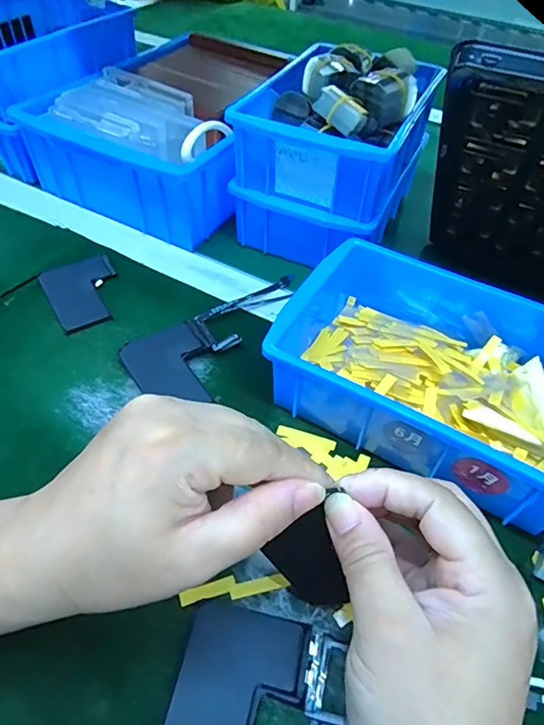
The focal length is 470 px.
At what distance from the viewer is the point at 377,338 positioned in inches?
13.52

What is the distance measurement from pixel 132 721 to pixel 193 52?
669mm

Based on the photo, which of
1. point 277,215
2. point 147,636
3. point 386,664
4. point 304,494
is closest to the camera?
point 386,664

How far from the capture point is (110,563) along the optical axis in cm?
15.5

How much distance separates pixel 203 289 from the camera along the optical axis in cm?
40.4

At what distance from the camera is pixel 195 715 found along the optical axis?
0.695ft

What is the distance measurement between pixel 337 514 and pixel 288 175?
0.284 m

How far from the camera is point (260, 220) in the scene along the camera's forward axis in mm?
424

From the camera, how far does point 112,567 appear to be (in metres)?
0.155

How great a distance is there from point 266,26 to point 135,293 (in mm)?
825

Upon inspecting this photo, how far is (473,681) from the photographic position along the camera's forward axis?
143mm

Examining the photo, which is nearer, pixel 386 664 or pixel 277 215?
pixel 386 664

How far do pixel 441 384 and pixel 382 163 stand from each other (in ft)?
0.534

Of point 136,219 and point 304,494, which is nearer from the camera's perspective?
point 304,494

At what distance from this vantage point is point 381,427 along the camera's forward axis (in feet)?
0.935

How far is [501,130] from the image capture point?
0.933 feet

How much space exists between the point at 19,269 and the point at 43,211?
0.317ft

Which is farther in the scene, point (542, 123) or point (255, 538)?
point (542, 123)

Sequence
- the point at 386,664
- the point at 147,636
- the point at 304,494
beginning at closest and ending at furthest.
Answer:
the point at 386,664
the point at 304,494
the point at 147,636

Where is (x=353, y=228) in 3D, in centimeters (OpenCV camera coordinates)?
(6.5, -10.7, 38.0)

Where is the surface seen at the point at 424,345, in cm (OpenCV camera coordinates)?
(10.9, -1.2, 33.9)

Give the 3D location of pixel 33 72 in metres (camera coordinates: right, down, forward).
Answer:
(-0.230, -0.279, 0.457)

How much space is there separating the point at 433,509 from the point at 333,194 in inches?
10.59
